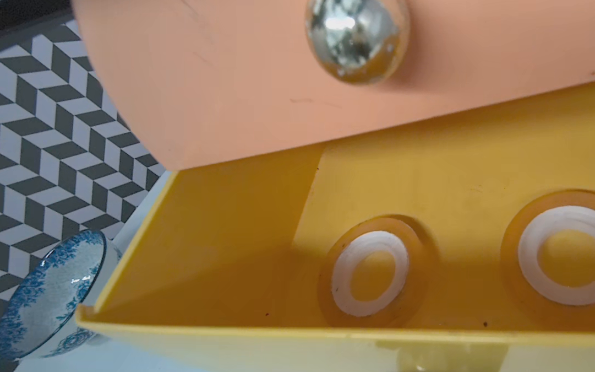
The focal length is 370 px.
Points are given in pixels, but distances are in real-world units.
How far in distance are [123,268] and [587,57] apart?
15.9cm

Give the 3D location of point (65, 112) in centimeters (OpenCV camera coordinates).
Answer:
(-27.1, -8.5, 55.0)

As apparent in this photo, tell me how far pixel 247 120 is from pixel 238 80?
11mm

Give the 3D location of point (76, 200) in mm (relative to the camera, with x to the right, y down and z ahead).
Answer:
(-269, 17, 571)

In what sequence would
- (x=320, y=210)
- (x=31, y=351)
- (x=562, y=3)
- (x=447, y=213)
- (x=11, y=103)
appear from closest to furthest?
(x=562, y=3) < (x=447, y=213) < (x=320, y=210) < (x=31, y=351) < (x=11, y=103)

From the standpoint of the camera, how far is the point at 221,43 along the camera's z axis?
92mm

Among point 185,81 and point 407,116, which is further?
point 185,81

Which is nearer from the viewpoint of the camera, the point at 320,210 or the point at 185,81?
the point at 185,81

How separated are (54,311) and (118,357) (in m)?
0.105

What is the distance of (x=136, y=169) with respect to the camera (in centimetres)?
60.6

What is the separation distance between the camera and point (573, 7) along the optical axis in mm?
54

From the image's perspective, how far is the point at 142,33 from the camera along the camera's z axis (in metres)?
0.101

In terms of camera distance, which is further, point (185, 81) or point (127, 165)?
point (127, 165)

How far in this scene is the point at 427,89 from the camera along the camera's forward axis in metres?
0.074

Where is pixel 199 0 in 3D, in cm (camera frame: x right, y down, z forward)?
(-1.9, -3.7, 8.7)

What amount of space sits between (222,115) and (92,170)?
0.525 metres

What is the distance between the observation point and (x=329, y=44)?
6.2 cm

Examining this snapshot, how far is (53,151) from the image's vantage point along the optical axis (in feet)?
1.808

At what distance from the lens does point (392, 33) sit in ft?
0.196

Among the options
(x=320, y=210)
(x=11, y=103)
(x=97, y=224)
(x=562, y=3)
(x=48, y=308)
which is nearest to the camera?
(x=562, y=3)

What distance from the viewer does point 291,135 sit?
0.331 ft

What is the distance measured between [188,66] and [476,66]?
0.230 feet
